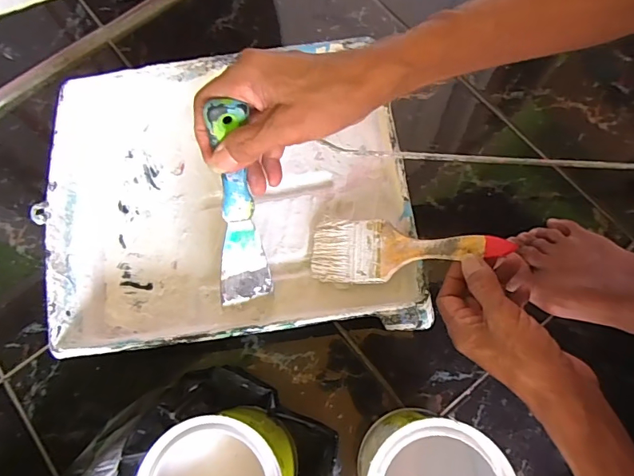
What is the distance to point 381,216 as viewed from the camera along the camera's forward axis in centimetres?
45.8

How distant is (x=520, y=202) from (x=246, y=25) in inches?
15.74

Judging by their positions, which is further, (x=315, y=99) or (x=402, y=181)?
(x=402, y=181)

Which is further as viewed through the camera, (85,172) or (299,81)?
(85,172)

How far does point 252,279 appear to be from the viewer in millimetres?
413

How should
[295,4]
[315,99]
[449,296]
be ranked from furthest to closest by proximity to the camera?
[295,4], [449,296], [315,99]

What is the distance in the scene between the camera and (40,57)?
1.876 ft

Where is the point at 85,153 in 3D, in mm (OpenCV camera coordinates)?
(-256, -93, 503)

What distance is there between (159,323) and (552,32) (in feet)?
1.37

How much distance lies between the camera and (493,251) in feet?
1.22

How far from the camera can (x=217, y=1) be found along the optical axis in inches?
23.45

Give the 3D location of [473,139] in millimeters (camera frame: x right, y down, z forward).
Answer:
(179, -113, 520)

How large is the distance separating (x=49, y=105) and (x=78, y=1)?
143mm

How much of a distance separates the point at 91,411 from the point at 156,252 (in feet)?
0.55

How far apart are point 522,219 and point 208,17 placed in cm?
46.1

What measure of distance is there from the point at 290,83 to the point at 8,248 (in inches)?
16.17

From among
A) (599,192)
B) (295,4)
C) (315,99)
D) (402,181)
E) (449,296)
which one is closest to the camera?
(315,99)

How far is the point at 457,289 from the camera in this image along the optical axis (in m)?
0.39

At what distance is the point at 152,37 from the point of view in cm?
57.5

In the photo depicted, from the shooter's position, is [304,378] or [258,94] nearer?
[258,94]

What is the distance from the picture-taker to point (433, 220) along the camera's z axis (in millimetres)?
497

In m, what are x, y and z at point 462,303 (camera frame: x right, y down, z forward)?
(0.121, 0.055, 0.377)

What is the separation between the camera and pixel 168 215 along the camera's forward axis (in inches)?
19.64
